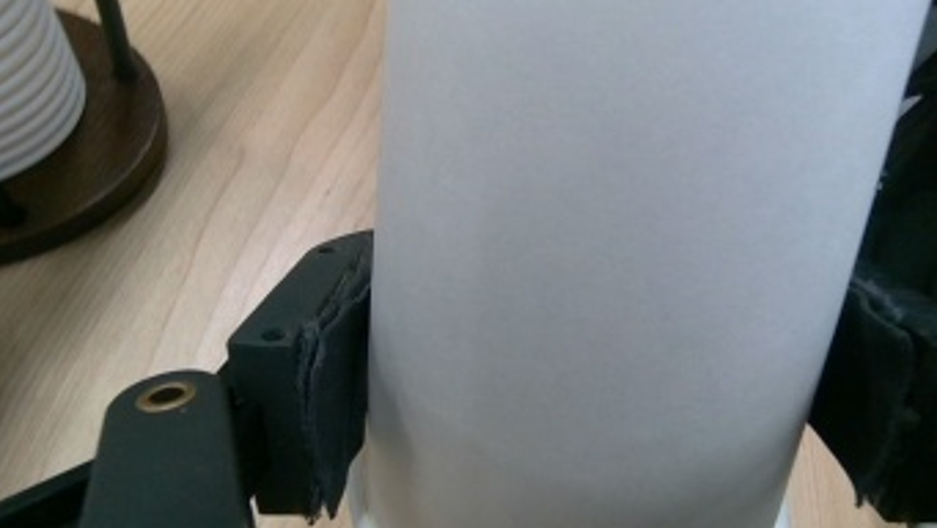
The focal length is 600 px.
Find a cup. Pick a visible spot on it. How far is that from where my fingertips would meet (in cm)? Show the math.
Where the fingertips would meet: at (567, 274), depth ≈ 11.2 cm
Cup: at (619, 210), depth ≈ 5.9 cm
Ahead = object depth - fingertip depth = 5.9 - 11.2 = -5.3 cm
Right of the fingertips ≈ 0.1 cm
Down from the fingertips ≈ -0.7 cm
Straight-line distance = √(ahead² + right² + down²) = √((-5.3)² + 0.1² + (-0.7)²) = 5.3 cm
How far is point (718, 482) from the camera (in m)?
0.073
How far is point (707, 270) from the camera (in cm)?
6.2
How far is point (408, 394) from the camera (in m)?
0.077
